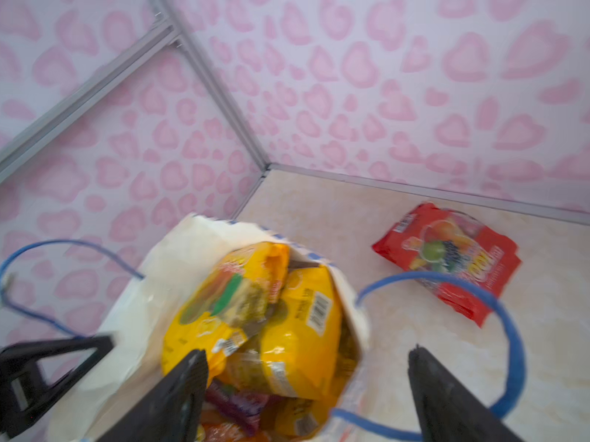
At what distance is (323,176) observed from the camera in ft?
2.23

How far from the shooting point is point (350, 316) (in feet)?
0.99

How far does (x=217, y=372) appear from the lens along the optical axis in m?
0.25

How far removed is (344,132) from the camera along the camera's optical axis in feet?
1.81

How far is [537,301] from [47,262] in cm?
85.8

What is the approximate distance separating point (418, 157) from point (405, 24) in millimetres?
226

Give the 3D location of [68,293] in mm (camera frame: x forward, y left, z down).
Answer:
(550, 483, 145)

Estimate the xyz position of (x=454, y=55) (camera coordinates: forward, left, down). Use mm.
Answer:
(332, -221, -214)

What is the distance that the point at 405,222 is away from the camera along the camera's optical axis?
1.423 feet

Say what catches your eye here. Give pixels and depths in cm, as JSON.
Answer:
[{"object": "red packet", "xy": [448, 260], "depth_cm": 36.6}]

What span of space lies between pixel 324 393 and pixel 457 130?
1.391ft

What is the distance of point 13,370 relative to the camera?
0.752ft

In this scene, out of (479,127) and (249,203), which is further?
(249,203)

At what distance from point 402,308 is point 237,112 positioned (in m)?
0.63

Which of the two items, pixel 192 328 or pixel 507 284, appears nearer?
pixel 192 328

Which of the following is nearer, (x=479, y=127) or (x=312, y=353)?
(x=312, y=353)

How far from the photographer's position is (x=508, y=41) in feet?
0.95

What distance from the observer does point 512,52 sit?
0.29 meters
